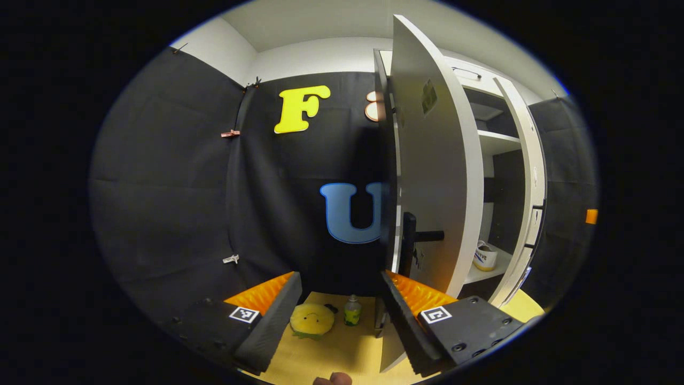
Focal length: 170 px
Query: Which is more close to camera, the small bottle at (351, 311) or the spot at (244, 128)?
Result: That's the small bottle at (351, 311).
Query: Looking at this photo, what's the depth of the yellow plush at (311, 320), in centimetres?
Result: 43.4 cm.
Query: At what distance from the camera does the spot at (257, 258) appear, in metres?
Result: It's about 0.744 m away.
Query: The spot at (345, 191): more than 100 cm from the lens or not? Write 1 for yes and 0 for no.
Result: 0
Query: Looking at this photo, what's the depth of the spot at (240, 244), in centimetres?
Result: I'd say 71.7 cm.
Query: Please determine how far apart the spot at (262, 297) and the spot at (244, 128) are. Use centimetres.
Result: Just about 95.3 cm.
